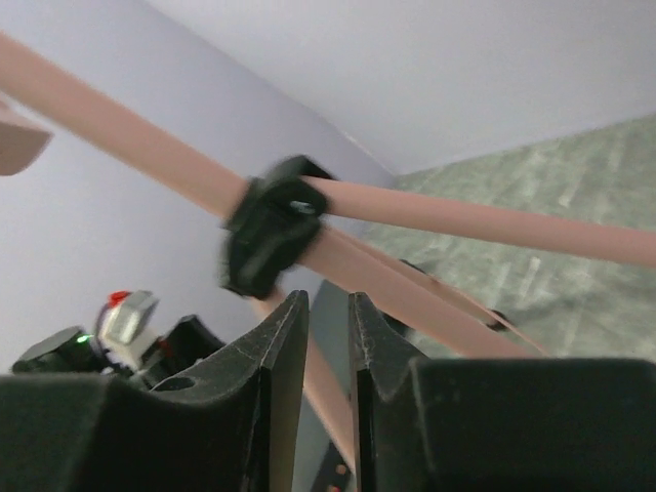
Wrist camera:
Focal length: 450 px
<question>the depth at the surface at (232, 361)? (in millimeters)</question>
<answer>87 mm</answer>
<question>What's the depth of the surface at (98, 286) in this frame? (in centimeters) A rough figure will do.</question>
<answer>81 cm</answer>
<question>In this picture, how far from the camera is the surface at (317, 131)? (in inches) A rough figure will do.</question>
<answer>36 in</answer>
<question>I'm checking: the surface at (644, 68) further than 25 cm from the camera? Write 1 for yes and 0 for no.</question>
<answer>1</answer>
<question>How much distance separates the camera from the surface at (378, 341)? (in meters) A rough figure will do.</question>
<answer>0.10 m</answer>
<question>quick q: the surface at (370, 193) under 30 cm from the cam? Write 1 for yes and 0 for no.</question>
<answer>1</answer>
